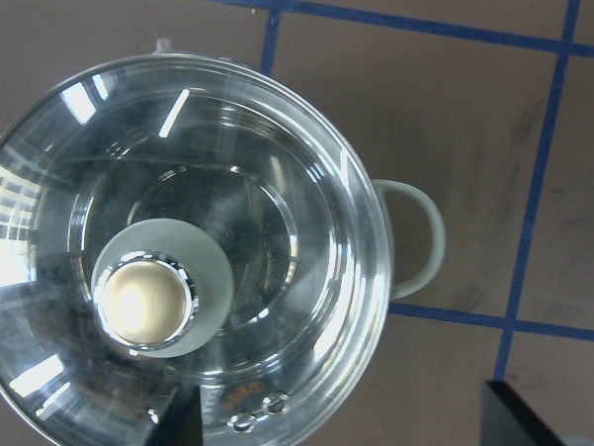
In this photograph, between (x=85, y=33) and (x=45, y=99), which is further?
(x=85, y=33)

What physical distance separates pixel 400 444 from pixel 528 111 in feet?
1.006

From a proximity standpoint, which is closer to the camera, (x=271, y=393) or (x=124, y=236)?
(x=124, y=236)

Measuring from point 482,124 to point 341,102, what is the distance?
11.9 cm

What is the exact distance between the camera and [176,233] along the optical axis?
0.218m

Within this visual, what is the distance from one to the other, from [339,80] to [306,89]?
0.091ft

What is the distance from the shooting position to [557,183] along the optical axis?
1.245 feet

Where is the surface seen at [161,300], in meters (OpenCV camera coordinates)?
(-0.057, 0.032, 0.193)

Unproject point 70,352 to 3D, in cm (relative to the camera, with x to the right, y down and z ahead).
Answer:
(-14.0, 8.0, 28.6)

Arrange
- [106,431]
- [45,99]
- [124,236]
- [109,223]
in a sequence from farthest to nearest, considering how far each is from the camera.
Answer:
[109,223], [106,431], [45,99], [124,236]

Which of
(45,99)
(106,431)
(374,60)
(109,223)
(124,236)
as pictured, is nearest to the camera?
(124,236)

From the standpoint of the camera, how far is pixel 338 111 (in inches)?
14.88

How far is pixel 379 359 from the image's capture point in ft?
1.298

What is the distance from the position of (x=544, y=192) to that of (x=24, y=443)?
1.651 feet

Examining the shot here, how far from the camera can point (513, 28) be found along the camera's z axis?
1.212ft

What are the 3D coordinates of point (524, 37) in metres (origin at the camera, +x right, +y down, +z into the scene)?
(0.187, -0.153, 0.370)

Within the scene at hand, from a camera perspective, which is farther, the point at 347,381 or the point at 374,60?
the point at 374,60

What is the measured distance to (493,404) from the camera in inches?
5.32

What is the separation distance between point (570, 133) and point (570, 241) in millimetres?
92

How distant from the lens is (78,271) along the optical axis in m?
0.301

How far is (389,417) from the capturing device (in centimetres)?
40.0

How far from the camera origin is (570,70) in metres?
0.371

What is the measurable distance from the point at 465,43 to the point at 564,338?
0.266m
